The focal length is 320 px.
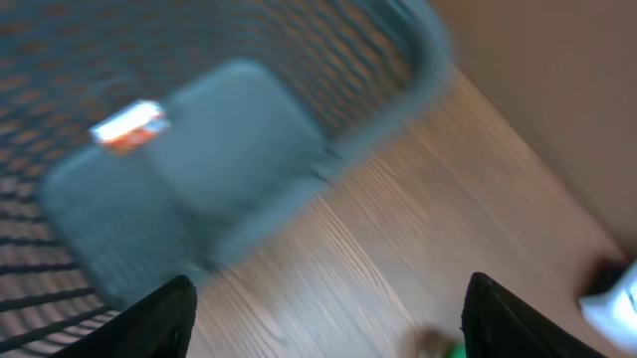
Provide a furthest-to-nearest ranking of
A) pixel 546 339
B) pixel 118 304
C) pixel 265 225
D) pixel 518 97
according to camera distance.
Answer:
pixel 518 97 > pixel 118 304 > pixel 265 225 > pixel 546 339

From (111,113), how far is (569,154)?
2.342 ft

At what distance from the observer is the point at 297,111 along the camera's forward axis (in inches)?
19.53

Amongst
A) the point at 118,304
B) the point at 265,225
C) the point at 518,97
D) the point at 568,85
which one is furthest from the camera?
the point at 518,97

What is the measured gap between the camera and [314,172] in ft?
0.700

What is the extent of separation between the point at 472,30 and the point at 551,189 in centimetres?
32.3

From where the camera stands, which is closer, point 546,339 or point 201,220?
point 546,339

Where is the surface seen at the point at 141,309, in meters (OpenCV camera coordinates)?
(-0.039, 0.028, 0.070)

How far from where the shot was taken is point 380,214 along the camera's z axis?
506 mm

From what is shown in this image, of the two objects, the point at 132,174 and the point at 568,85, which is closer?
the point at 132,174

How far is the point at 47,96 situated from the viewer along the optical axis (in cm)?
33.9

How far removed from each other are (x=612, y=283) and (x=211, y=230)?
650 mm

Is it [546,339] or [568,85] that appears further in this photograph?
[568,85]

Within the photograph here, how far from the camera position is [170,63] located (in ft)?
1.360

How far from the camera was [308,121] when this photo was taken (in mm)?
493

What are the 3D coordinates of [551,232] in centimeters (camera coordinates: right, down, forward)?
(40.1, 9.0, 55.3)

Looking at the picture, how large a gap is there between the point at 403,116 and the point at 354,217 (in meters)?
0.279

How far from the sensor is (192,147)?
1.495ft

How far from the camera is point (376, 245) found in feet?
1.609

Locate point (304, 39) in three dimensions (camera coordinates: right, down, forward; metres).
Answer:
(-0.019, -0.174, 0.398)

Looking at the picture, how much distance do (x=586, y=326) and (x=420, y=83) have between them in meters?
0.533

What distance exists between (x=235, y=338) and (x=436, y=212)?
1.160 ft

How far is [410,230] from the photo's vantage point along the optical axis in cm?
50.7
